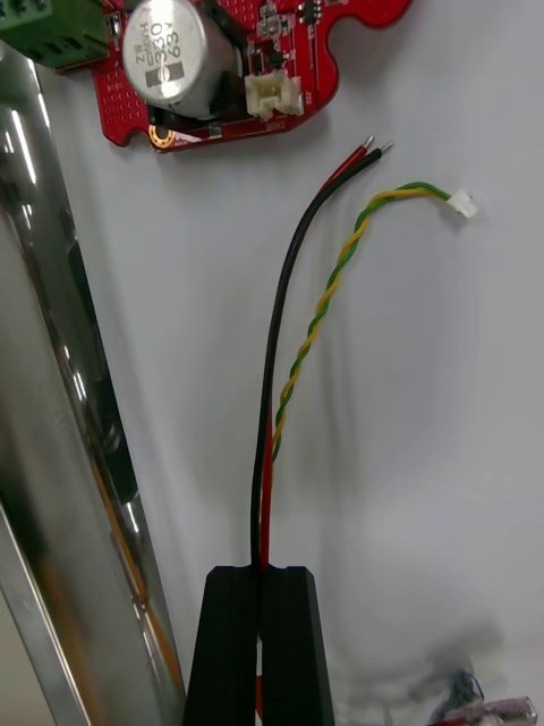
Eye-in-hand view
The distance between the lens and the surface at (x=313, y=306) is ten centimetres.
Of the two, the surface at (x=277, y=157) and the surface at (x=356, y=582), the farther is the surface at (x=356, y=582).
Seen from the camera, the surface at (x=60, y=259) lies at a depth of eleven centimetres.
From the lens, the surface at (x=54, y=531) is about eleven centimetres away.
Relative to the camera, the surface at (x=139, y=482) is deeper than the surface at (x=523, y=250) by three centimetres.
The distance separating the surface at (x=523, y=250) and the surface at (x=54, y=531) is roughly twelve centimetres.
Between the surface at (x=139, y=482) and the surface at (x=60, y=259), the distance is six centimetres.
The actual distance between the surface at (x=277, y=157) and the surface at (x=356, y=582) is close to eleven centimetres.
